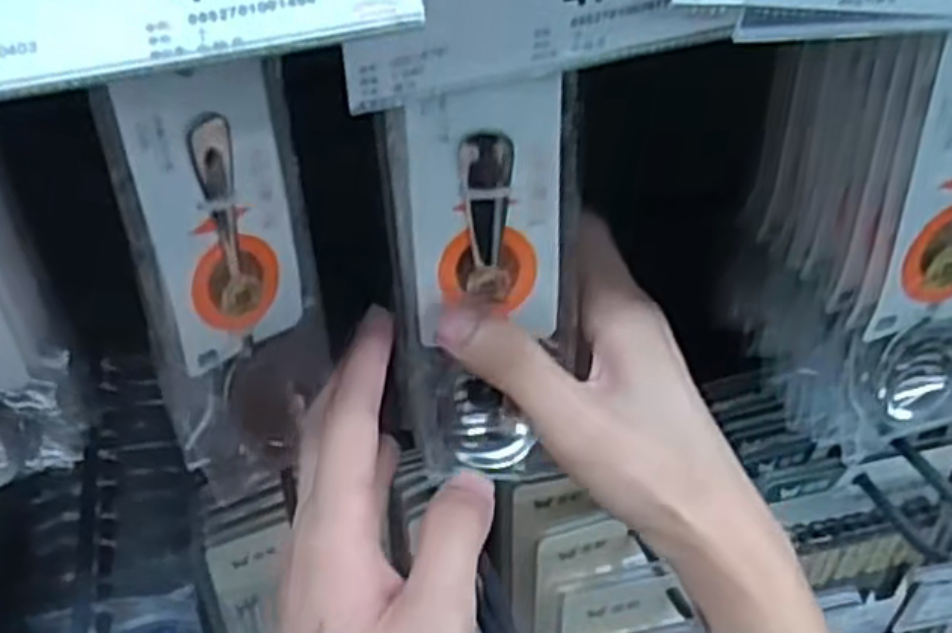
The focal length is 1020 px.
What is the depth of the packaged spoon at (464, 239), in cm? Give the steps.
Edge pixels: (487, 86), (494, 480)
True span across the view ≈ 14.0 cm
Apparent span = √((494 - 487)² + (480 - 86)²) = 394 px
Distance = focal length × true span / apparent span = 1020 × 14.0 / 394 = 36.2 cm
